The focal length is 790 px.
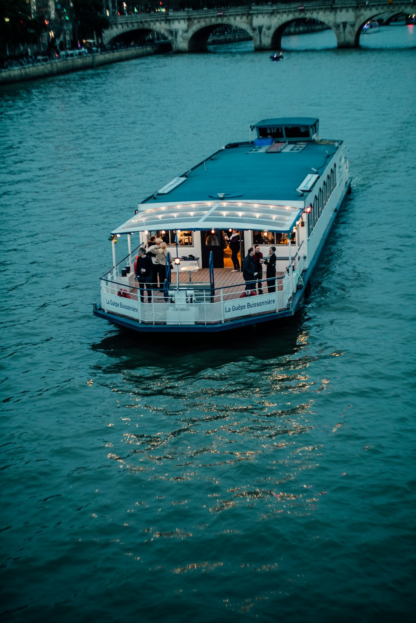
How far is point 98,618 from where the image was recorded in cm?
1394

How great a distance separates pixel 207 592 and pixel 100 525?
300 centimetres

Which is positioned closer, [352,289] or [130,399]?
[130,399]

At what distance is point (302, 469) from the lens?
58.2 feet

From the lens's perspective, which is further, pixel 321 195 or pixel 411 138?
pixel 411 138

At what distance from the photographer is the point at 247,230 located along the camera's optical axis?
26.2 metres

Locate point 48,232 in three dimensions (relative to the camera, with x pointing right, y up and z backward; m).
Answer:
(-7.94, 3.91, -39.12)

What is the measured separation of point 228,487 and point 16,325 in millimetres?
12908

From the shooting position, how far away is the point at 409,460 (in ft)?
58.7

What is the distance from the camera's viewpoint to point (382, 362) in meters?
22.8

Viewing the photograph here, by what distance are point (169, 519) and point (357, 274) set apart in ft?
55.1

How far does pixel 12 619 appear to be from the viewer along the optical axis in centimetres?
1400

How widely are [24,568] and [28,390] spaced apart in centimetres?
792

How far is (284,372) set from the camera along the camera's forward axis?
2244 cm

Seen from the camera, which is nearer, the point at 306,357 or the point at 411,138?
the point at 306,357

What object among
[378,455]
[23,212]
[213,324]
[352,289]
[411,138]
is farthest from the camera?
[411,138]

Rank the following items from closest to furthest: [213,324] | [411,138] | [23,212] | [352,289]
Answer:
[213,324] → [352,289] → [23,212] → [411,138]

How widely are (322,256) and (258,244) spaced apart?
634 cm

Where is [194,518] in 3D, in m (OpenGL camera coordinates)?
(-0.27, -4.28, -16.31)

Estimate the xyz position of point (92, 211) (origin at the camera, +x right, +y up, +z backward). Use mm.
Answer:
(-6293, 5457, -42812)

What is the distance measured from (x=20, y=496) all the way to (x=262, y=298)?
9.52m

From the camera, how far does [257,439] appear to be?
1902 centimetres

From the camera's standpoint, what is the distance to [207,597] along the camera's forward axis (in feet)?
46.8
